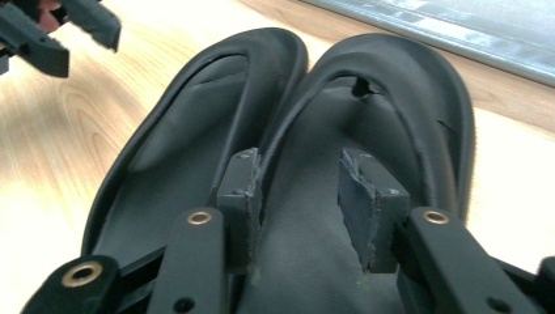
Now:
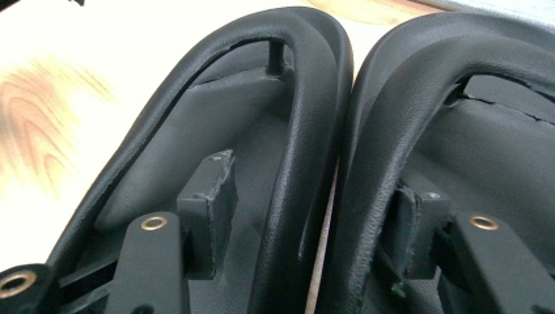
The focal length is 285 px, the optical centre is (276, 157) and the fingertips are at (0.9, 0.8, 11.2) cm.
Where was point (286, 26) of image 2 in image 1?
[250, 48]
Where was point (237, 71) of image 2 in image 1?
[226, 74]
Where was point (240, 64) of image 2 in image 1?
[228, 70]
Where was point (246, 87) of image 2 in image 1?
[233, 85]
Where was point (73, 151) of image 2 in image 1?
[111, 130]
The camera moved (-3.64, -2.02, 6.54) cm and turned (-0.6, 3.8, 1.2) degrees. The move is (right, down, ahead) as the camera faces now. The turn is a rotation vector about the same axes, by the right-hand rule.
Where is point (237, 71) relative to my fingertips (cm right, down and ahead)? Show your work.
Same point in image 1: (226, 74)
Lens distortion: small
With the camera's turn undone = (226, 74) rotated by (0.6, -3.8, -1.2) degrees = (204, 71)
Disparity in x = 204 - 237 = -33 px
Pixels from centre = 204 - 276 = -72 px
Depth = (focal length * move right - pixels from centre * move ahead) / disparity = (285 * (-3.64) - (-72) * 6.54) / (-33) = (-1037.4 - (-470.88)) / (-33) = -566.52 / (-33) = 17.2 cm
Right of the camera = (x - centre x) * depth / focal length = (237 - 276) * 17.2 / 285 = -2.4 cm
Down from the camera = (y - centre y) * depth / focal length = (71 - 157) * 17.2 / 285 = -5.2 cm
From the fingertips = (right, down, depth) - fingertips = (-2.4, -5.2, 17.2) - (0.9, 0.8, 11.2) = (-3.3, -6.0, 6.0) cm
Between the fingers? no
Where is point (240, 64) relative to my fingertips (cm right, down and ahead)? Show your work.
Same point in image 1: (228, 70)
Lens distortion: small
With the camera's turn undone = (228, 70) rotated by (0.6, -3.8, -1.2) degrees = (206, 67)
Disparity in x = 206 - 240 = -34 px
Pixels from centre = 206 - 276 = -70 px
Depth = (focal length * move right - pixels from centre * move ahead) / disparity = (285 * (-3.64) - (-70) * 6.54) / (-34) = (-1037.4 - (-457.8)) / (-34) = -579.6 / (-34) = 17.0 cm
Right of the camera = (x - centre x) * depth / focal length = (240 - 276) * 17.0 / 285 = -2.1 cm
Down from the camera = (y - centre y) * depth / focal length = (64 - 157) * 17.0 / 285 = -5.5 cm
From the fingertips = (right, down, depth) - fingertips = (-2.1, -5.5, 17.0) - (0.9, 0.8, 11.2) = (-3.0, -6.3, 5.8) cm
Between the fingers? no
